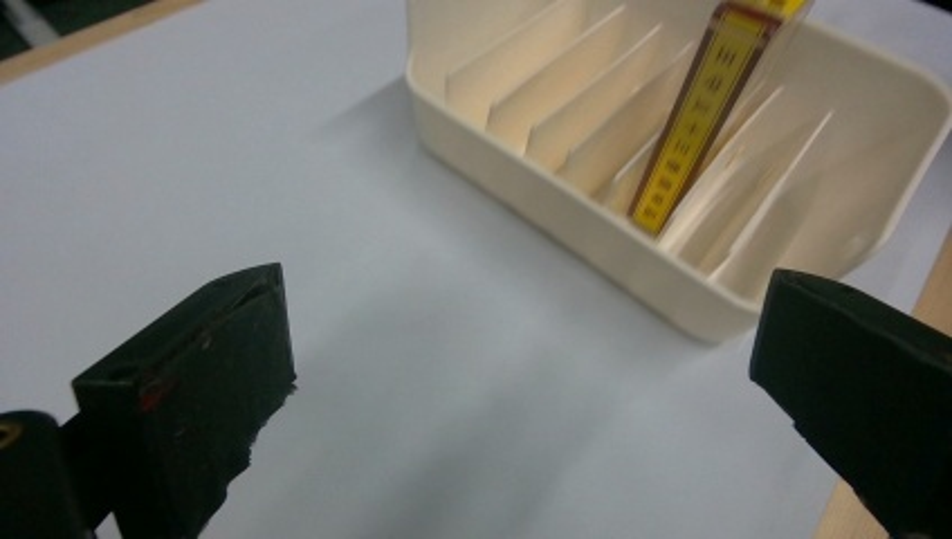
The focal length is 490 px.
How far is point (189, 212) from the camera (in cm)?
27.1
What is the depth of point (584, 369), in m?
0.235
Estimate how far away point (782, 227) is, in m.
0.281
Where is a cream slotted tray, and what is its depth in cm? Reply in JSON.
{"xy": [544, 77], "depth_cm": 26.0}
